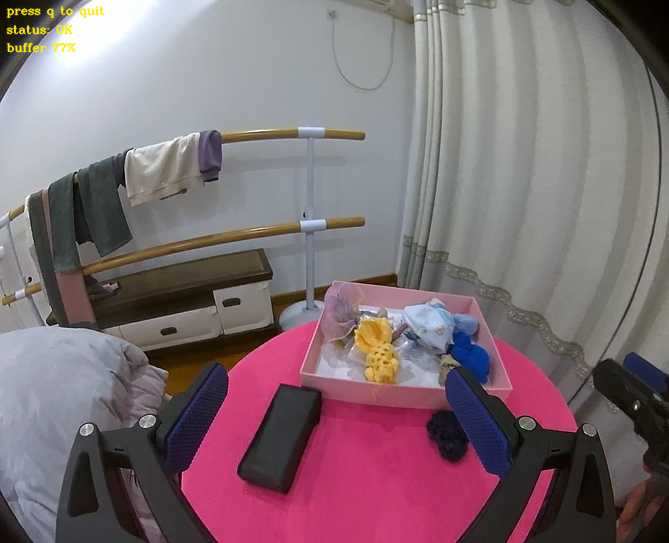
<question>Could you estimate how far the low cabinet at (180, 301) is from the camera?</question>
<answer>1186 mm</answer>
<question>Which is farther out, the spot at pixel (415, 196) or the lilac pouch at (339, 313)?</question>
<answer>the spot at pixel (415, 196)</answer>
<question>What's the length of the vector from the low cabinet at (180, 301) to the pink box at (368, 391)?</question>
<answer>1227 mm</answer>
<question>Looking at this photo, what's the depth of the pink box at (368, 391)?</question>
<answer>303 mm</answer>
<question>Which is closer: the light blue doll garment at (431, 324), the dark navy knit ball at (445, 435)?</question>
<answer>the dark navy knit ball</answer>
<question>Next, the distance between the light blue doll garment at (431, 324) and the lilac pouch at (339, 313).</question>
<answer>139 mm</answer>
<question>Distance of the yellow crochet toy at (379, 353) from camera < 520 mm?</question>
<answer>yes</answer>
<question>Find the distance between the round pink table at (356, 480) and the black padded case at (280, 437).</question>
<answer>95 mm</answer>
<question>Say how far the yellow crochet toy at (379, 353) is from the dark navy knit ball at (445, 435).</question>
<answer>132 mm</answer>
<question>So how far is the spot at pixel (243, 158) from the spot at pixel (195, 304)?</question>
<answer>818 mm</answer>
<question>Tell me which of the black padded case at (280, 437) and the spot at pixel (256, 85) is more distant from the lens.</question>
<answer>the spot at pixel (256, 85)</answer>
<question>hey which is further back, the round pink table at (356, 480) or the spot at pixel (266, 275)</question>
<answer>the spot at pixel (266, 275)</answer>
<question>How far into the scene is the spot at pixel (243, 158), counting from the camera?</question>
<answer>1224 mm</answer>
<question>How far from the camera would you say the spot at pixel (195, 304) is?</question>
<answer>1200 mm</answer>
